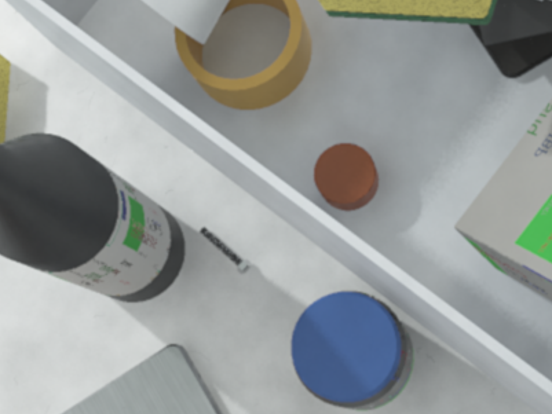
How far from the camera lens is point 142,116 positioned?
0.814 meters

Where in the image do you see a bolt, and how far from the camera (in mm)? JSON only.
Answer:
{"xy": [226, 251], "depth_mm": 772}

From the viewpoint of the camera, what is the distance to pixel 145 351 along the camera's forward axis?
2.544 ft

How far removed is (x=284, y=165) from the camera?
78.2cm

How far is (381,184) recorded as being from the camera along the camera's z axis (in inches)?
30.15

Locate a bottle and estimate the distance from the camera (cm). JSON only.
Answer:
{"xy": [54, 208], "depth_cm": 58.1}

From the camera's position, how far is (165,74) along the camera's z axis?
81.4cm

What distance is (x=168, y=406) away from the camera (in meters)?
0.752
